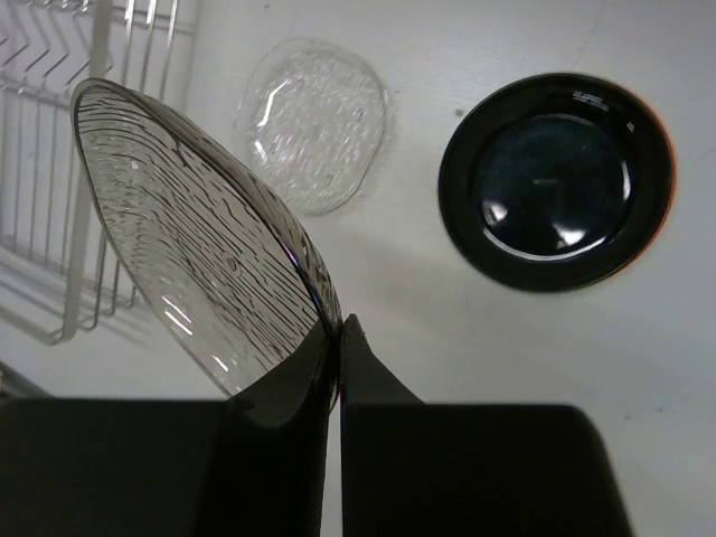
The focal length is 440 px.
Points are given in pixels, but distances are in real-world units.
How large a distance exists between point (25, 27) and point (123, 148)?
1.721 feet

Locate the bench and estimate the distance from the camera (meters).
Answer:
(446, 357), 0.377 meters

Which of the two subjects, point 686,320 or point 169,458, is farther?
point 686,320

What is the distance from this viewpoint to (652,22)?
290 millimetres

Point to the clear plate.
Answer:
(201,235)

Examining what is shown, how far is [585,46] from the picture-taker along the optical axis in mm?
306

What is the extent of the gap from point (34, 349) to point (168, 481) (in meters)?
0.732

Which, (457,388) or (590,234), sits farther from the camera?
(457,388)

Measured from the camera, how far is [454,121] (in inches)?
13.70

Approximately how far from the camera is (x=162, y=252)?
0.196 meters

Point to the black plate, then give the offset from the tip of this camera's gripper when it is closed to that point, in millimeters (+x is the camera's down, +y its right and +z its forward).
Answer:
(554, 179), offset (-84, 145, 159)

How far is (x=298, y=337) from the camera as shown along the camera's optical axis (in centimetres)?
17.0

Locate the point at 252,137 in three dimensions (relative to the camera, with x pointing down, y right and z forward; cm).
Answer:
(-13.3, -10.2, 42.2)

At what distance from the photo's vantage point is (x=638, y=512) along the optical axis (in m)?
0.334

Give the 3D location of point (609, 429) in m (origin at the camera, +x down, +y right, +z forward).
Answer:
(0.119, 0.193, 0.334)

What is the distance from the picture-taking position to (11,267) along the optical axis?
0.600 metres

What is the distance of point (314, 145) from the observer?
39.8 centimetres

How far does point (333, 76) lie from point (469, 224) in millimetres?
179

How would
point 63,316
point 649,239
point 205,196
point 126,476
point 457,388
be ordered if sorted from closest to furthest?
point 126,476
point 205,196
point 649,239
point 457,388
point 63,316

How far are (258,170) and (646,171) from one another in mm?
319
